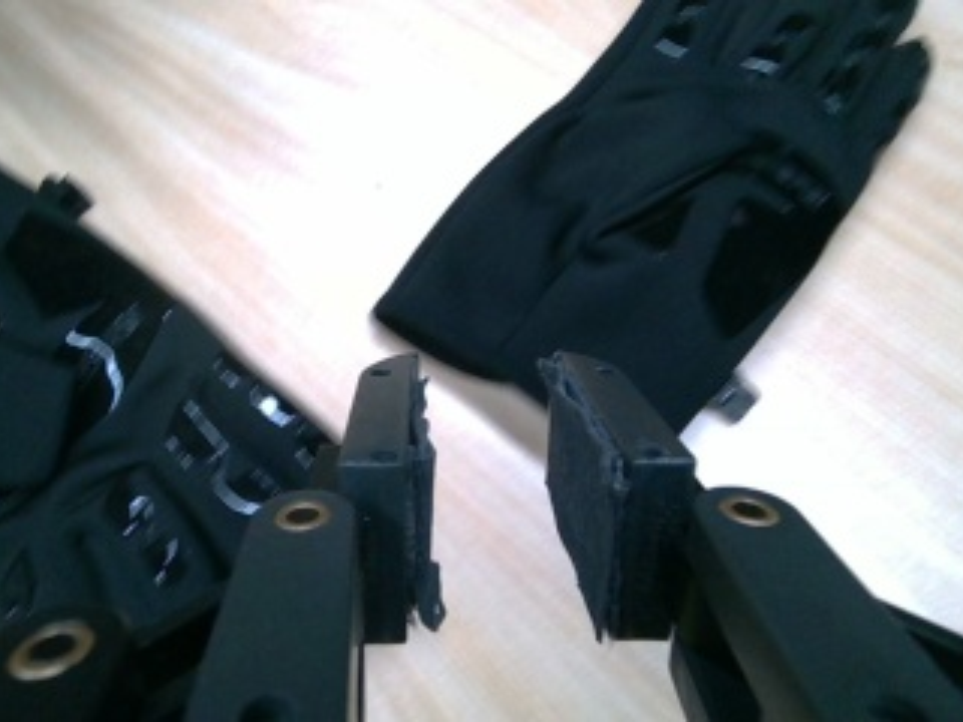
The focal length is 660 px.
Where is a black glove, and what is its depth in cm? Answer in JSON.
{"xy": [624, 248], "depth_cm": 18.7}
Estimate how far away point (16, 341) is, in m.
0.185
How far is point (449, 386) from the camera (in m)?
0.192
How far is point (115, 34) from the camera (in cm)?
25.7
